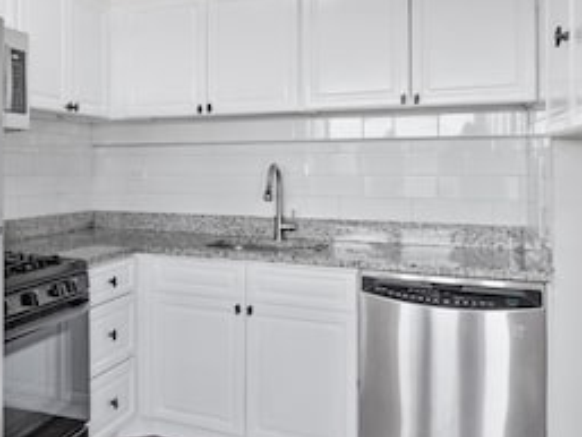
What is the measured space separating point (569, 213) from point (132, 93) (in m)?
2.08

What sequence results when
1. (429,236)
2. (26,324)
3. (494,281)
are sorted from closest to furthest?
(26,324) → (494,281) → (429,236)

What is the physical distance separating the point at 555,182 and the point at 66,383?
1.98 m

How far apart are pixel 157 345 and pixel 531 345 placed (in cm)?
158

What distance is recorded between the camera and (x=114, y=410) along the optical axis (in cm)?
278

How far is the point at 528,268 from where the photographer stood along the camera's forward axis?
2595 mm

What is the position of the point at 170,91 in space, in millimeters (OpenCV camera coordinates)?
(-660, -689, 3165)

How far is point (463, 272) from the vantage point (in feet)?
8.43

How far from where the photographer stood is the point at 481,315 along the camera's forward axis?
254 centimetres

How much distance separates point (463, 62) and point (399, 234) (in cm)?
90

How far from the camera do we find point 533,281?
2.53 m

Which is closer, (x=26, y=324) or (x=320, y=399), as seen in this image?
(x=26, y=324)

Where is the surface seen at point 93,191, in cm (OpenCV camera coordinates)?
(-125, -17, 364)

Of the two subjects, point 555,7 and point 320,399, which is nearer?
point 555,7

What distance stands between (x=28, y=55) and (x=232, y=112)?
3.71 ft

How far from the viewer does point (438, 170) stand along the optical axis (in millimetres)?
3220

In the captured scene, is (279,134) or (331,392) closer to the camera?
(331,392)

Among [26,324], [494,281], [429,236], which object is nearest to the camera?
[26,324]

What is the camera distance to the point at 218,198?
3.50m

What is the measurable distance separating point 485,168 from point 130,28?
1949 millimetres

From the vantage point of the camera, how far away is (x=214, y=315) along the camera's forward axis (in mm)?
2893

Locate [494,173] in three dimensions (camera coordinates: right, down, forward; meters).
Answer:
(0.91, -0.23, 3.17)

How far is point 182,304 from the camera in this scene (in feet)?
9.59
